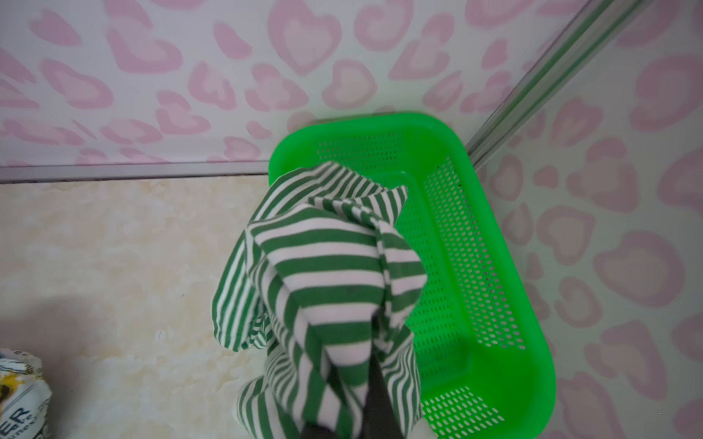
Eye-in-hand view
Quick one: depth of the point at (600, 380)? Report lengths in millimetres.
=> 289 millimetres or so.
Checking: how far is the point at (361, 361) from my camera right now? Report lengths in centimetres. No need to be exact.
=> The point at (361, 361) sits about 6 centimetres away.
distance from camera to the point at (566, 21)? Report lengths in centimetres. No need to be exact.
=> I'd estimate 26 centimetres.
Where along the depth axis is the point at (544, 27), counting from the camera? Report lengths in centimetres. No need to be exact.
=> The point at (544, 27) sits about 26 centimetres away.
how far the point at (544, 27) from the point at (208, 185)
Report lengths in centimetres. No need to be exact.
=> 47 centimetres or so.
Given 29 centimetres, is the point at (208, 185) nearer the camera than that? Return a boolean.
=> False
